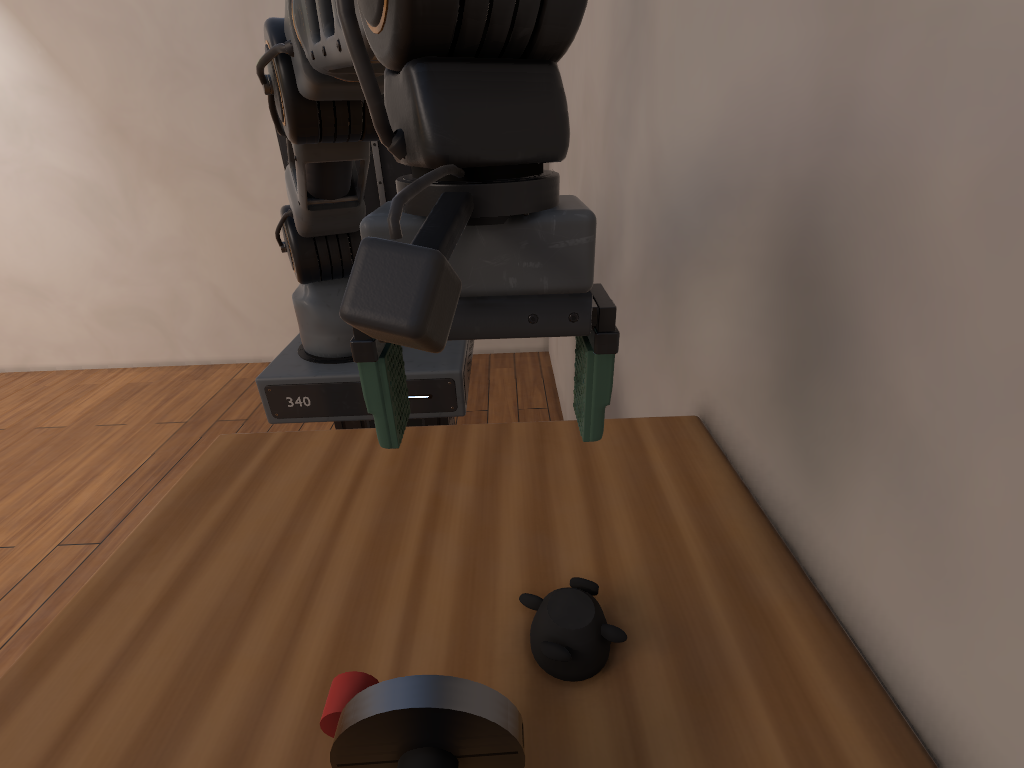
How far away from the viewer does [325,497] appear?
0.497 meters

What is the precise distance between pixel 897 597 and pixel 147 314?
3.328 meters

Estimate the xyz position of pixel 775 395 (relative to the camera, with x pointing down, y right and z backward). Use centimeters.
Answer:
(1.0, 23.4, -43.9)

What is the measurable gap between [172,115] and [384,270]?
290.2 cm

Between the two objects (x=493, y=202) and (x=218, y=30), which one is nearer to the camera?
(x=493, y=202)

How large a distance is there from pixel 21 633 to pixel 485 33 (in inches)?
76.04

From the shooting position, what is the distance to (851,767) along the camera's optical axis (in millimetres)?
278

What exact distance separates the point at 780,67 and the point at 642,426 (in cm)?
36.9

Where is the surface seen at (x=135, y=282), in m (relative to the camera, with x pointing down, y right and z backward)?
(-0.540, -2.004, -2.630)

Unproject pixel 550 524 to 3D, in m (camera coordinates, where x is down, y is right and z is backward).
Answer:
(0.129, 0.035, -0.454)

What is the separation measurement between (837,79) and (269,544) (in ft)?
1.892

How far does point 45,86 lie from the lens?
87.08 inches

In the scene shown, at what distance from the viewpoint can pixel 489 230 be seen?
19.7cm

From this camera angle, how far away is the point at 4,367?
2.841 meters

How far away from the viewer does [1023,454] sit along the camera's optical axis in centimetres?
22.8

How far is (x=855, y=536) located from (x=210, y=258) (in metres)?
2.979

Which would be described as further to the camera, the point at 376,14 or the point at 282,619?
the point at 282,619

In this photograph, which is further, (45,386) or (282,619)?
(45,386)

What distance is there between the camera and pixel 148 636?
365 millimetres

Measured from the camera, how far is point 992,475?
0.243 meters

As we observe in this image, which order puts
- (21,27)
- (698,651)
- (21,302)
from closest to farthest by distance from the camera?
(698,651) → (21,27) → (21,302)

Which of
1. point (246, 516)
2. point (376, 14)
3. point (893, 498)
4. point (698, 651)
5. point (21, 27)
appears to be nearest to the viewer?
point (376, 14)

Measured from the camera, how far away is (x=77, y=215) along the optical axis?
97.15 inches
